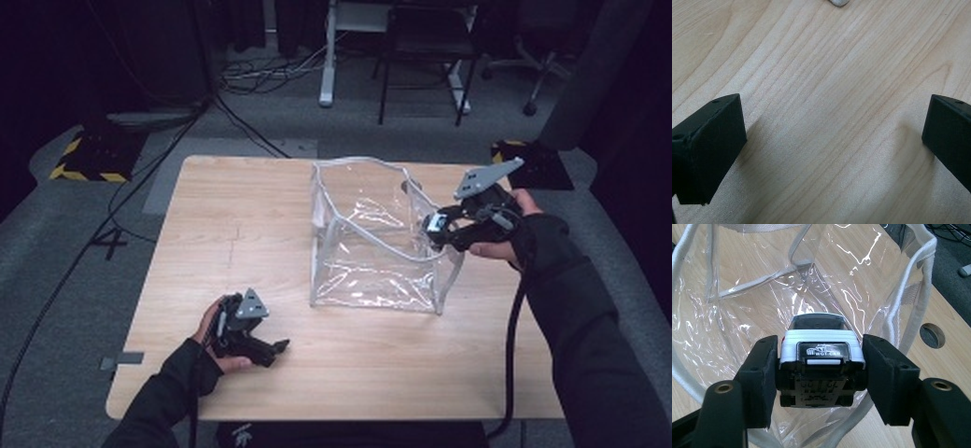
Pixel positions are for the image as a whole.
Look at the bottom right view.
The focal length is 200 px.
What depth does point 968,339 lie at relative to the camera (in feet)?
1.271

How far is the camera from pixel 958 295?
4.243 feet

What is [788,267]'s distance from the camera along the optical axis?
355 millimetres

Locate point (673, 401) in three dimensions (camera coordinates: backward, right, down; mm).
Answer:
(-244, -191, 84)

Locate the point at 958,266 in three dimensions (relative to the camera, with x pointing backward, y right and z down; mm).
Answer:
(-1391, 881, -451)

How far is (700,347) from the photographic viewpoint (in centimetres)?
27.6

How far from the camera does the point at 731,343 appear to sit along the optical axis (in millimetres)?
286

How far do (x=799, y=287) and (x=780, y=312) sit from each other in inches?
2.33

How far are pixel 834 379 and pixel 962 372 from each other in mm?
353

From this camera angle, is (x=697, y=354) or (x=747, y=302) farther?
(x=747, y=302)

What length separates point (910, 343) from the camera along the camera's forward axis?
22.5cm

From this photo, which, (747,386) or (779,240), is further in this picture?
(779,240)

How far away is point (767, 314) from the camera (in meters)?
0.315

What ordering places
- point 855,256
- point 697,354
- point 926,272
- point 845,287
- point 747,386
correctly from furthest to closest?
point 855,256
point 845,287
point 697,354
point 926,272
point 747,386

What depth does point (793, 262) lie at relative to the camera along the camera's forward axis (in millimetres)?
343

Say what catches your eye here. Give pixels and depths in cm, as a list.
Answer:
- small white toy car (820, 357): 9.0 cm

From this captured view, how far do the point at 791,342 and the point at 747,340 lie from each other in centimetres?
21.9
